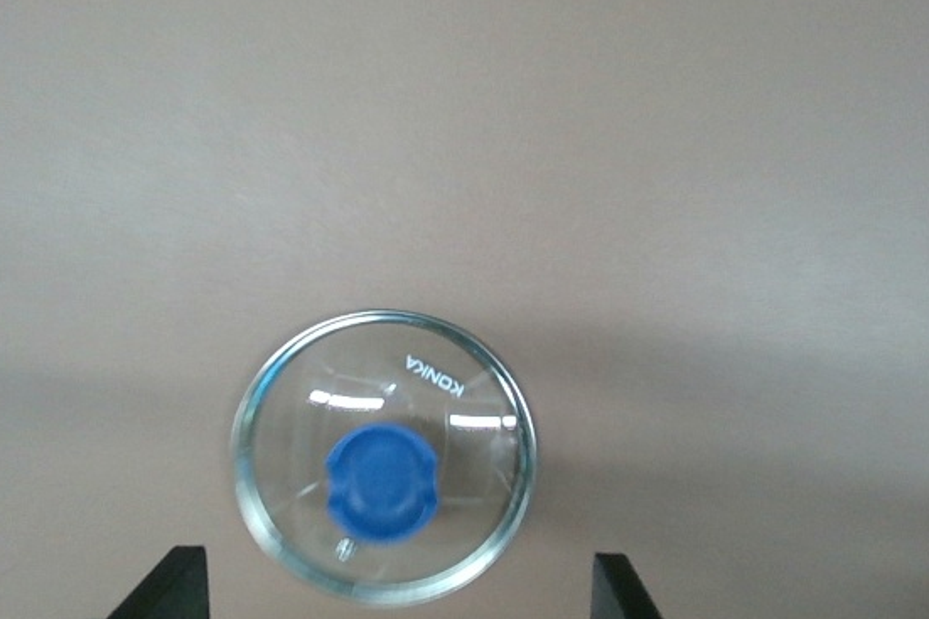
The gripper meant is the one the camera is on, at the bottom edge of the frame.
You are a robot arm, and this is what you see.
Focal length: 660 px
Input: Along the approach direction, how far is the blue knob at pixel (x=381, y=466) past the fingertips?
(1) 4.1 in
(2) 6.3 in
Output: (2)
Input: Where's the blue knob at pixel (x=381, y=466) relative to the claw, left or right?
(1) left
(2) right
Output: (1)
